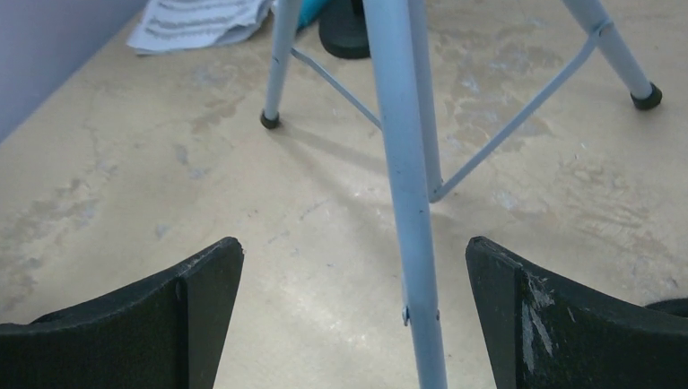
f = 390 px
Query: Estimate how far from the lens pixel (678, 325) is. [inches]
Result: 2.5 in
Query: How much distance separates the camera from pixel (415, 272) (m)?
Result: 0.138 m
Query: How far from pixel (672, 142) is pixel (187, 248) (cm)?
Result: 42.9 cm
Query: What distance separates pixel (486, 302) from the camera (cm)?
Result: 12.5 cm
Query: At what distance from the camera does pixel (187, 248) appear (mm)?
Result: 376 mm
